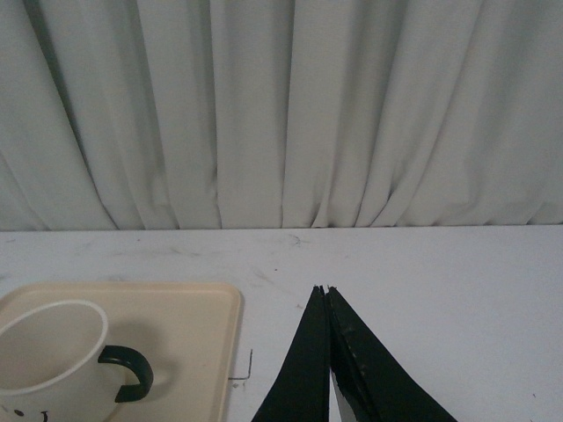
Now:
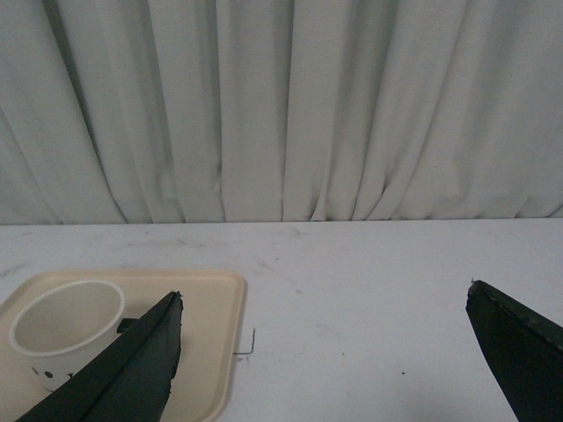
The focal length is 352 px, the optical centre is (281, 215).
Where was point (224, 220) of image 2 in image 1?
[220, 226]
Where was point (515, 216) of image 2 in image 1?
[528, 223]
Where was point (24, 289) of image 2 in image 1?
[4, 304]
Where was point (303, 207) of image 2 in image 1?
[304, 213]
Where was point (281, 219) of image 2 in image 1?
[281, 225]
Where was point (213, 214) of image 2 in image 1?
[208, 220]
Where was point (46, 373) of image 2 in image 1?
[16, 411]
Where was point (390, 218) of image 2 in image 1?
[395, 225]
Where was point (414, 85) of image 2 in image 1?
[425, 85]
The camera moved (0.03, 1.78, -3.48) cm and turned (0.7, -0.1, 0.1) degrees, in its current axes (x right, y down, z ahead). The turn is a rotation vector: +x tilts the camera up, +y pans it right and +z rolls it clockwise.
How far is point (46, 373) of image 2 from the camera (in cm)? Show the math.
In image 1: (16, 411)
Lens distortion: small
Corrected for the turn = (16, 411) rotated by (-0.7, 0.1, -0.1) degrees = (15, 417)
Shift in y = 417 − 373 = 44 px
Pixels from centre = 417 − 215 = 202 px
Depth = (focal length × move down − pixels from centre × move ahead) ÷ shift = (352 × 1.78 − 202 × (-3.48)) ÷ 44 = (626.56 − (-702.96)) ÷ 44 = 1329.52 ÷ 44 = 30.2 cm
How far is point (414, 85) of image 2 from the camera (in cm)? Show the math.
In image 1: (425, 85)
Lens distortion: small
Corrected for the turn = (425, 85) rotated by (-0.7, 0.1, -0.1) degrees = (425, 90)
Shift in x = 425 − 414 = 11 px
Pixels from centre = 425 − 281 = 144 px
Depth = (focal length × move right − pixels from centre × move ahead) ÷ shift = (352 × 0.03 − 144 × (-3.48)) ÷ 11 = (10.56 − (-501.12)) ÷ 11 = 511.68 ÷ 11 = 46.5 cm
